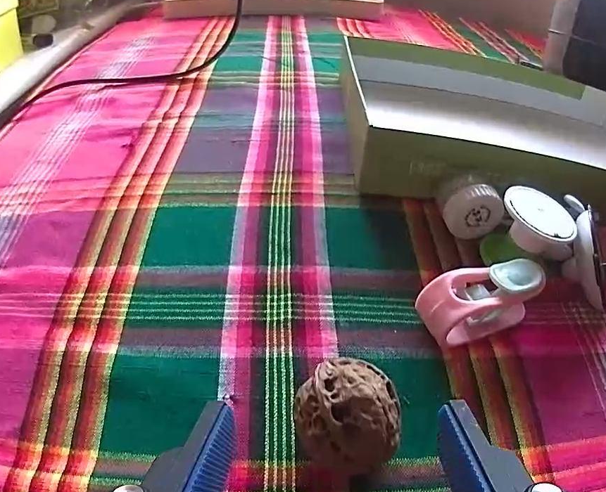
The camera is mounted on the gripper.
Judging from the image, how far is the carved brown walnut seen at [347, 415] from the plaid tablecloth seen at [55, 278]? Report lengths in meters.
Roughly 0.13 meters in a straight line.
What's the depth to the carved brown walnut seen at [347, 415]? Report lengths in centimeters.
It's about 10 centimeters away.
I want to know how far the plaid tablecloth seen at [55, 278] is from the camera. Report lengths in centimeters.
The depth is 16 centimeters.
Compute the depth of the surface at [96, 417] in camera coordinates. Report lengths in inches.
The depth is 5 inches.
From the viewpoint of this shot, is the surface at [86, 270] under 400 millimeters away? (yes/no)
yes
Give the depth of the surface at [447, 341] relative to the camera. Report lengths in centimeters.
I'd estimate 14 centimeters.
